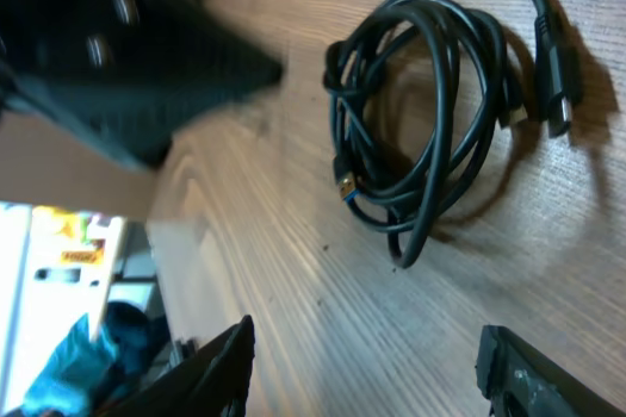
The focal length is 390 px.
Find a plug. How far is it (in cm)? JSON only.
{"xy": [557, 63], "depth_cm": 13.8}
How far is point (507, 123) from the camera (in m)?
0.163
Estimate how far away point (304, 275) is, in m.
0.281
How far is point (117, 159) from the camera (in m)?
0.163
